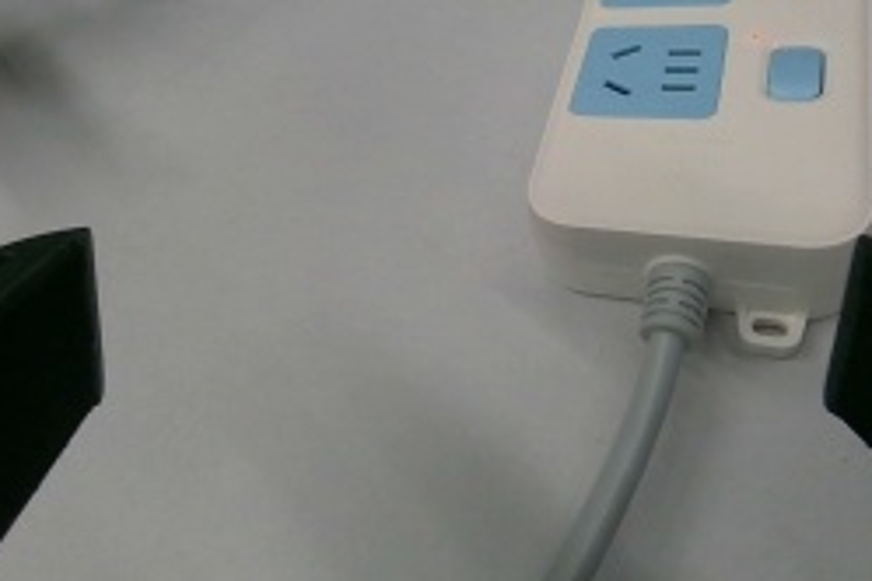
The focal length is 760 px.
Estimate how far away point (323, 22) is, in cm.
30.5
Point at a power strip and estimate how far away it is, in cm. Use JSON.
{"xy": [709, 145], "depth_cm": 16.8}
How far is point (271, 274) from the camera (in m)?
0.23
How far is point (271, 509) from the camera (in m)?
0.18
